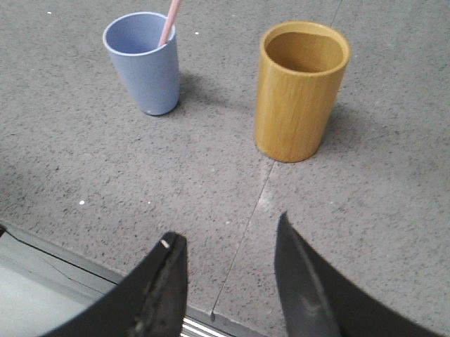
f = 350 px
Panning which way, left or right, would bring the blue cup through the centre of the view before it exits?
left
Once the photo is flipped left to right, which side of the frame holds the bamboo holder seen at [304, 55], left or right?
left
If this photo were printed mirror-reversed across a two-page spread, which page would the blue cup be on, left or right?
right
